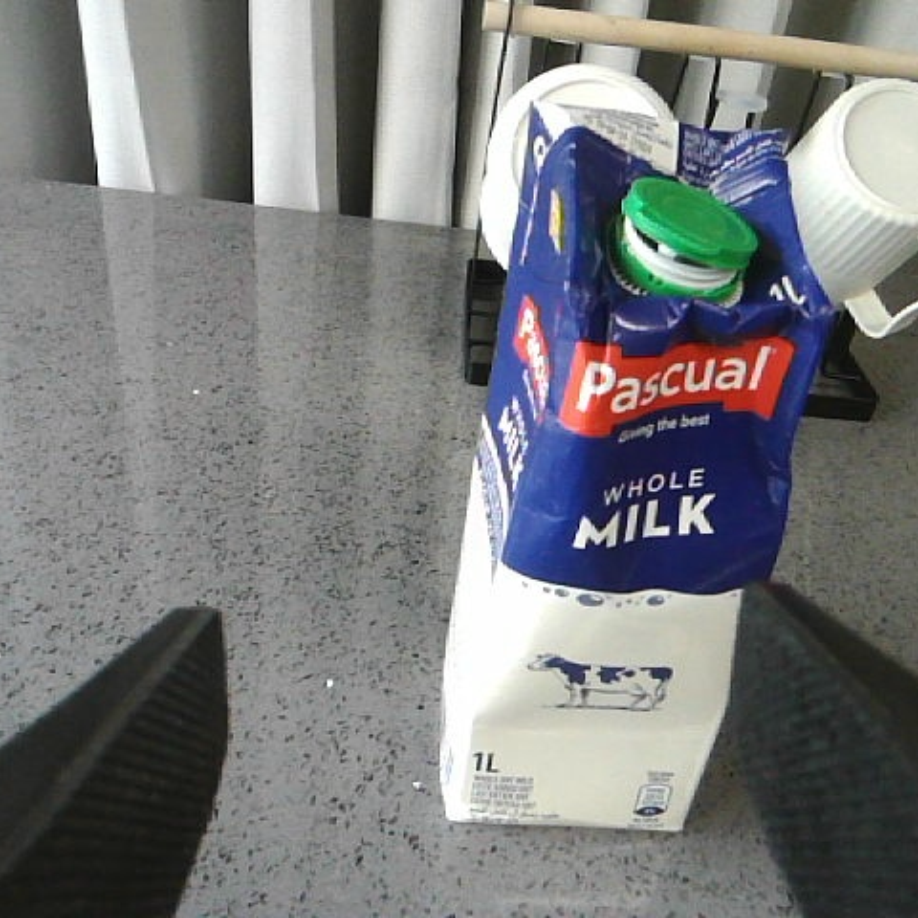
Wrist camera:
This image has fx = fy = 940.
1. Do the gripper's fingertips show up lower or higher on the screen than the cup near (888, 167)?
Lower.
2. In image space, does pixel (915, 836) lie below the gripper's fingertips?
Yep.
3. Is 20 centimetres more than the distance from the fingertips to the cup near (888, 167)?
Nope.
